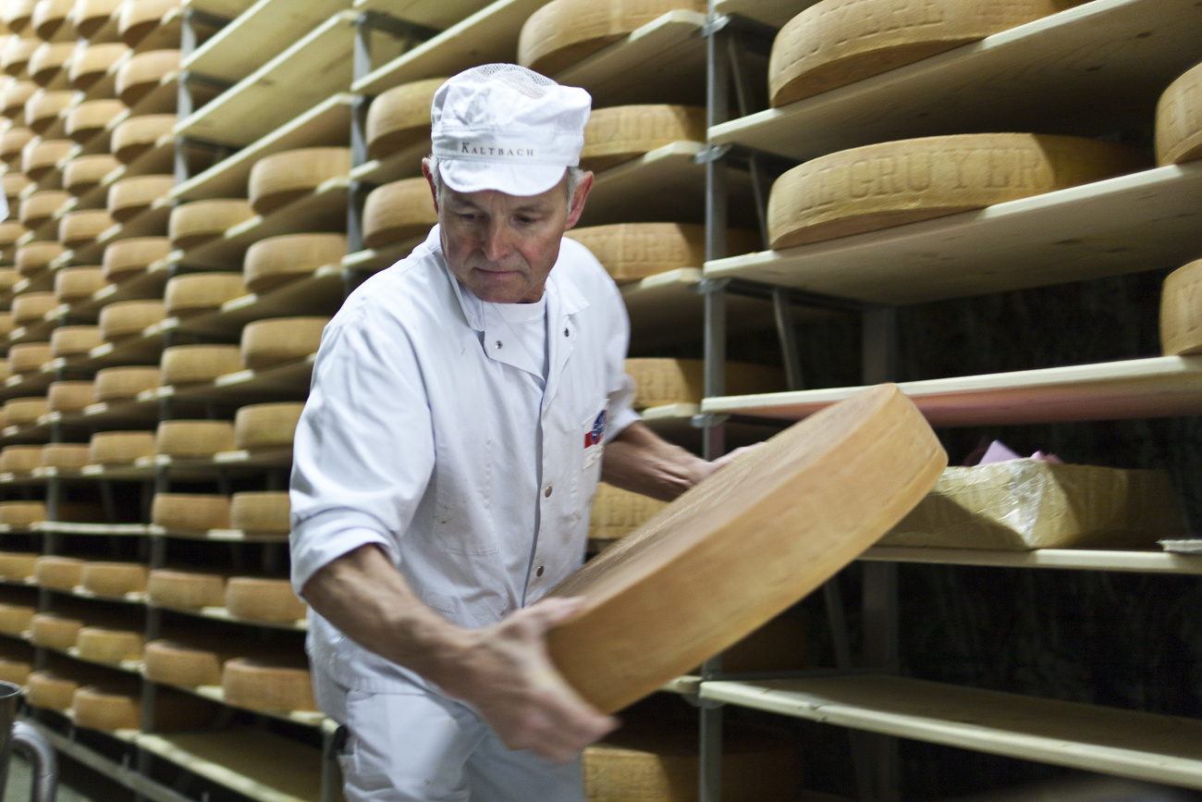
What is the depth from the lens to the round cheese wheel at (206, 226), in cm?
394.9
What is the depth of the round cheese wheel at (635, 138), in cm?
227.0
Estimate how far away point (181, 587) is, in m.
3.752
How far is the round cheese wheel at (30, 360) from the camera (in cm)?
550.0
